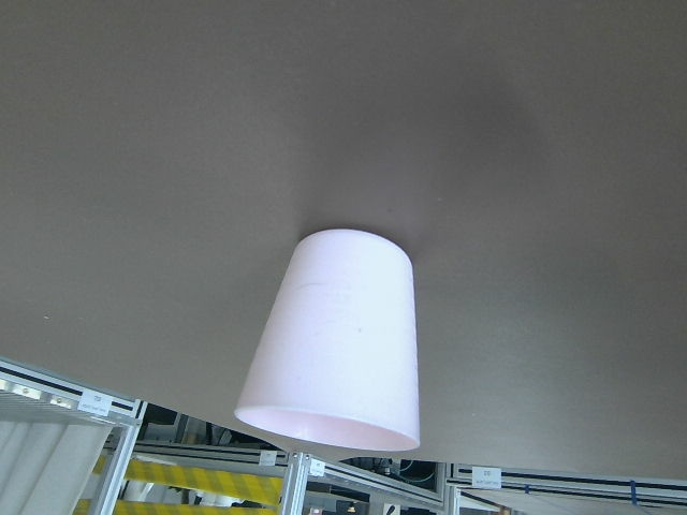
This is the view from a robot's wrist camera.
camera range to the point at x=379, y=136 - 17 cm
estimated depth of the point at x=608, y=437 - 49 cm
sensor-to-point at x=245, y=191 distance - 21 cm
